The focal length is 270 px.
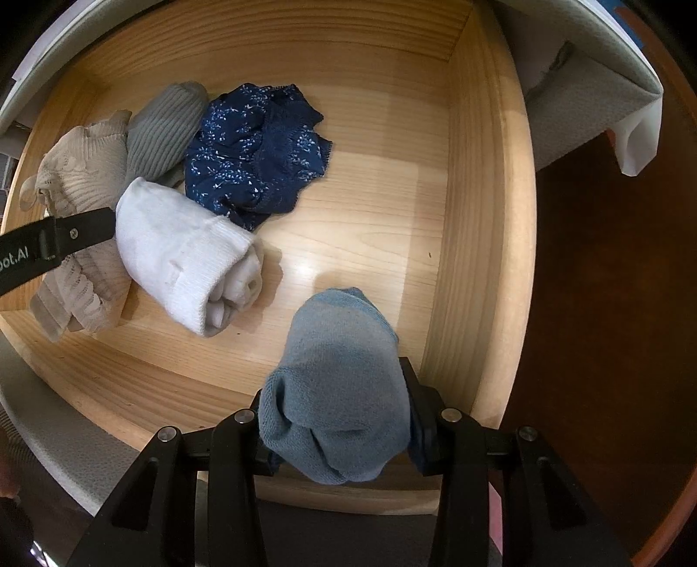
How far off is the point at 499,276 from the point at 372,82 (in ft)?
0.573

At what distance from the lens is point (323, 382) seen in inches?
2.88

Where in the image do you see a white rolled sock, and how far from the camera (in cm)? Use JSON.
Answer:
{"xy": [187, 257], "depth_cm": 9.7}

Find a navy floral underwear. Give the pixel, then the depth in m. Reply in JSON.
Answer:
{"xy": [257, 148], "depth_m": 0.123}

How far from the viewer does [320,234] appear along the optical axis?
15.7cm

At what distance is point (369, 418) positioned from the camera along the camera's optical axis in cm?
7.0

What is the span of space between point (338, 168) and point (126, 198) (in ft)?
0.422

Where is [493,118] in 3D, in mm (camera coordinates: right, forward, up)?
(71, 88, 83)

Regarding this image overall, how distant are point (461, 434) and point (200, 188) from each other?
159 mm

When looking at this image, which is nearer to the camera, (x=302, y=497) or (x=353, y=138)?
(x=302, y=497)

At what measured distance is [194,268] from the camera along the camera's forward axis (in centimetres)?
9.7

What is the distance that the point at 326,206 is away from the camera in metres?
0.157

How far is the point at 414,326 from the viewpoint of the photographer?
0.157 m

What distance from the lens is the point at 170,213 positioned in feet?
0.335

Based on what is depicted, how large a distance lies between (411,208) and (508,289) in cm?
9.2

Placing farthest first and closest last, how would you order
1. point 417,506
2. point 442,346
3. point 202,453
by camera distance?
point 442,346 → point 417,506 → point 202,453

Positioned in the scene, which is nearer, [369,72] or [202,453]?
[202,453]

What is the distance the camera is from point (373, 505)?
0.087m

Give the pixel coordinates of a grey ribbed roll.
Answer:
(160, 127)

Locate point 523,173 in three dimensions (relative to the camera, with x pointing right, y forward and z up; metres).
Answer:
(0.072, 0.079, 0.050)
